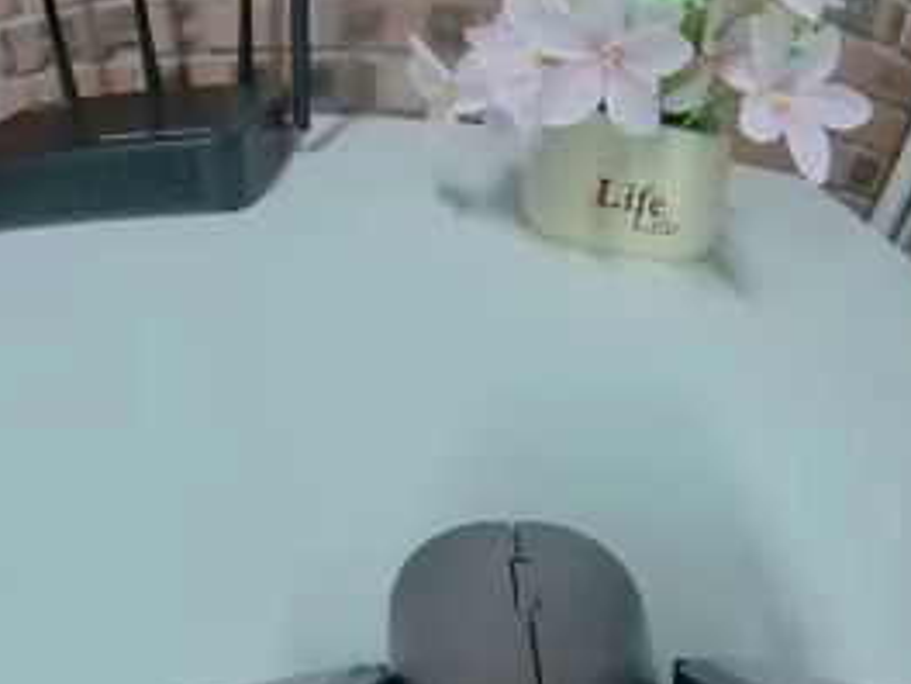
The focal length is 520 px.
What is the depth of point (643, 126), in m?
0.189
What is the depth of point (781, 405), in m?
0.218
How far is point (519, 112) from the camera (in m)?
0.218
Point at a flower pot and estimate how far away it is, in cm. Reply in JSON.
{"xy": [609, 191], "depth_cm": 27.3}
